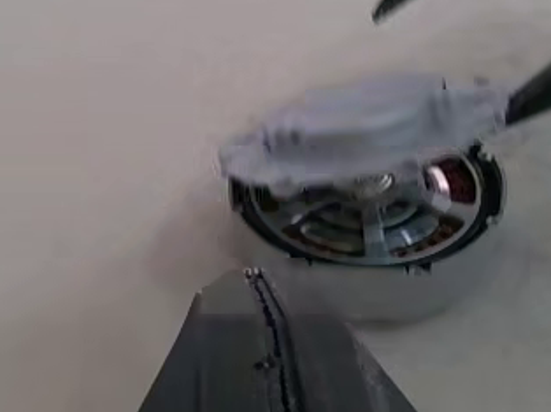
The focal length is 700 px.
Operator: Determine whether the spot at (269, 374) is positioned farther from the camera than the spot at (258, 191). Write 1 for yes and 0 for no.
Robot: 0
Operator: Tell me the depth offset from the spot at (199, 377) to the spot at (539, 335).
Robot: about 0.151 meters
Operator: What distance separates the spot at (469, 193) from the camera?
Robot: about 0.240 meters
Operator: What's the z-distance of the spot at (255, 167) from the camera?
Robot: about 0.230 meters
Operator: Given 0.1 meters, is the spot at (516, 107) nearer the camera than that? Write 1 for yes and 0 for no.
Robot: 0
